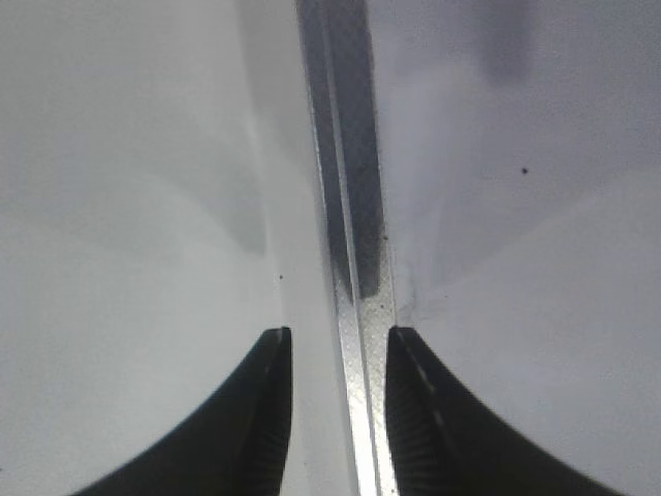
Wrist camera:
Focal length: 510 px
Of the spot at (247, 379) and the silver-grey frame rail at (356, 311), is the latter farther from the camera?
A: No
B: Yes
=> B: Yes
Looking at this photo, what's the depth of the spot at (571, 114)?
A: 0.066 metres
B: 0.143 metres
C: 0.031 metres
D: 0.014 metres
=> B: 0.143 metres
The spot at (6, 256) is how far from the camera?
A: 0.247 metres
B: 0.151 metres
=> B: 0.151 metres
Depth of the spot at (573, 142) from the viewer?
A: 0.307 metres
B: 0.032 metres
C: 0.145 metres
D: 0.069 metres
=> C: 0.145 metres
